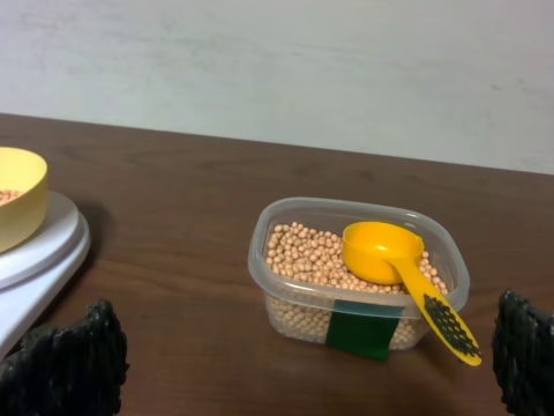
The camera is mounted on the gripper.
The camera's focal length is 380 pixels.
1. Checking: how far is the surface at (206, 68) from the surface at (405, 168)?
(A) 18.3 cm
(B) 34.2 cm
B
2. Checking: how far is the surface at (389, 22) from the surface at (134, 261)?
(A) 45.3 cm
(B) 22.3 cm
A
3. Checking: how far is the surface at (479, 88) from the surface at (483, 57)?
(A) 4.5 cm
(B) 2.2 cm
A
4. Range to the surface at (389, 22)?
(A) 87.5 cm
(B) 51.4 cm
B
